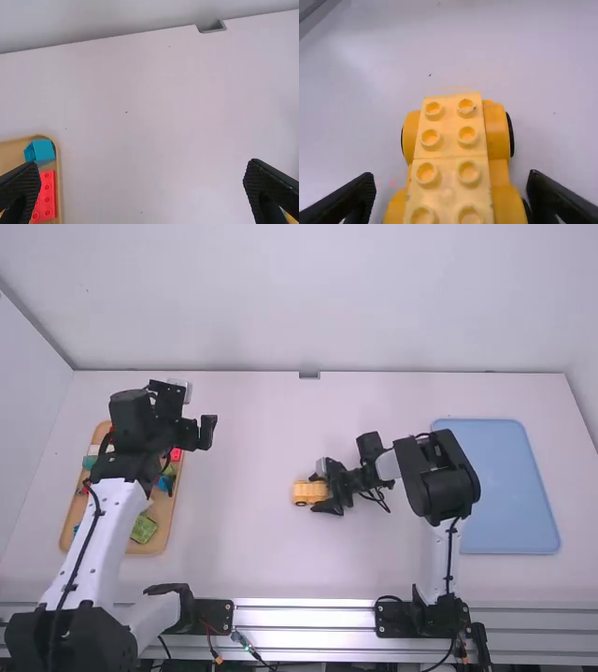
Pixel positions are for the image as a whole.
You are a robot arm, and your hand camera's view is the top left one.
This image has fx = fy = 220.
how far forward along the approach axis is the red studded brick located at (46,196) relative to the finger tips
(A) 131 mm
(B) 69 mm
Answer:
(A)
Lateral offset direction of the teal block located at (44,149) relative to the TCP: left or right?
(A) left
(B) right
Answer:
(A)
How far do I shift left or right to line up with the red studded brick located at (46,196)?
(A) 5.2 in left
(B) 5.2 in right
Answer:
(A)
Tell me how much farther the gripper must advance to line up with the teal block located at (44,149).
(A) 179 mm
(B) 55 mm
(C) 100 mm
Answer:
(A)
